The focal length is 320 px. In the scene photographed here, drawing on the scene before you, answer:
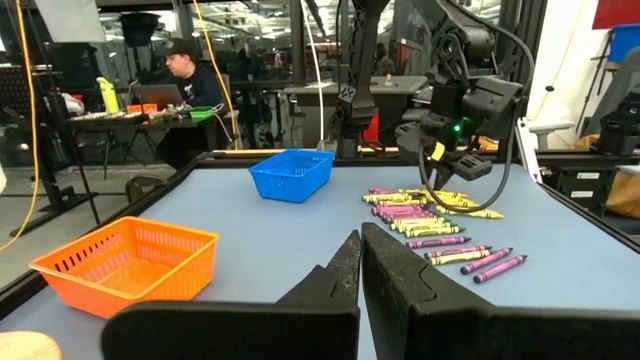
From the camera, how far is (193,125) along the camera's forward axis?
1927mm

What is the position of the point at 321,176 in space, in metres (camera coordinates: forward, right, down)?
(0.624, -0.003, -0.013)

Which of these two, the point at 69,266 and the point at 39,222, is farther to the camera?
the point at 39,222

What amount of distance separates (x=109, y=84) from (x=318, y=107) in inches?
72.91

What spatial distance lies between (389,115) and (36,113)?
2070 millimetres

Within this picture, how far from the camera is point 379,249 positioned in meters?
0.083

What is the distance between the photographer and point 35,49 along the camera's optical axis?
1919mm

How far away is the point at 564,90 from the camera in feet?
7.431

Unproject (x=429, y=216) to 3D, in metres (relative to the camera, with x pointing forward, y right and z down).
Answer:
(0.500, 0.165, 0.051)

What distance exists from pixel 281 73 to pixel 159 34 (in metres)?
1.304

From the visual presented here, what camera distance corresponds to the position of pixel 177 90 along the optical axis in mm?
2201

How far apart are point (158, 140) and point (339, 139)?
224.7 centimetres

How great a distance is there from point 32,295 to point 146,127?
5.713 feet

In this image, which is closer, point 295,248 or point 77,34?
point 295,248

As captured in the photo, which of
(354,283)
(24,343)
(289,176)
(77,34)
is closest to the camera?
(354,283)

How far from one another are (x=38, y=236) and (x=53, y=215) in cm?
36.2

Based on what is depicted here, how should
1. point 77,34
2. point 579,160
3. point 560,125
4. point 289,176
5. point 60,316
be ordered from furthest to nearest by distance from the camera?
point 77,34 > point 560,125 > point 579,160 > point 289,176 > point 60,316

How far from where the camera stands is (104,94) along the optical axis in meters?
2.170

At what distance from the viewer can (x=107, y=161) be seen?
3.535 m

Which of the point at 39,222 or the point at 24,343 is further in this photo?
the point at 39,222

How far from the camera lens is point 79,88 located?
2895 millimetres

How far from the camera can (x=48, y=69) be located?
1775 millimetres

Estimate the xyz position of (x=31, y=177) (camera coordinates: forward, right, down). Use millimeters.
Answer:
(2895, -2633, -53)
